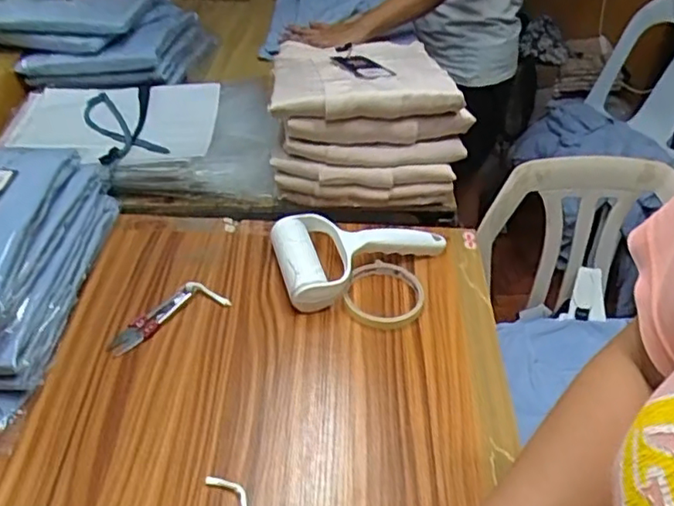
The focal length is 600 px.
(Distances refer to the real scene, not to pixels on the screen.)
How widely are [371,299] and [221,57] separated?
2.148 ft

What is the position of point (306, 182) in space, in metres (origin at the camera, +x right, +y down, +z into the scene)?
(-0.035, -0.081, 0.697)

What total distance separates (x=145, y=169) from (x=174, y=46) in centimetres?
32.3

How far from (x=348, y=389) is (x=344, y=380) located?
0.042ft

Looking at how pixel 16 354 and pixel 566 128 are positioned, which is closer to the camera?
pixel 16 354

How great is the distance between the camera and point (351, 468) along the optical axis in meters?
0.497

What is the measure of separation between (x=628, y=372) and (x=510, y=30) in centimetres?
115.4

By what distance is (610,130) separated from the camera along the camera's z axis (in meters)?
1.753

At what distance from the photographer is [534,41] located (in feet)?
6.544

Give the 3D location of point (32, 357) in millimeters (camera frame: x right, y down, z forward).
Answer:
(-265, 91, 532)

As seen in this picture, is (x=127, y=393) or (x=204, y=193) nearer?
(x=127, y=393)

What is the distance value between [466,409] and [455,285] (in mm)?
167

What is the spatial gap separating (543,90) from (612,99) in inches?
9.23

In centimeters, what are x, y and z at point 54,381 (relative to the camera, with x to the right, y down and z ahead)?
(-25.4, 11.5, 54.9)

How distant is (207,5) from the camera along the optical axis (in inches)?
49.21

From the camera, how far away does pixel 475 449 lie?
51.1cm

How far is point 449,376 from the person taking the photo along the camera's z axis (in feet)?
1.868

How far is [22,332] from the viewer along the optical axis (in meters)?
0.523

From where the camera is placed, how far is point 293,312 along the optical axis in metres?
0.630

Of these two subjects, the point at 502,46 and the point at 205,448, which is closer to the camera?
the point at 205,448

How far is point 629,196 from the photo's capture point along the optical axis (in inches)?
41.66

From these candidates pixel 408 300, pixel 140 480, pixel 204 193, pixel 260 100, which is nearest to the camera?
pixel 140 480

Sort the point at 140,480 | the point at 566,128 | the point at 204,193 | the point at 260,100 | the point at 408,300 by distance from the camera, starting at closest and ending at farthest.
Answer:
the point at 140,480, the point at 408,300, the point at 204,193, the point at 260,100, the point at 566,128
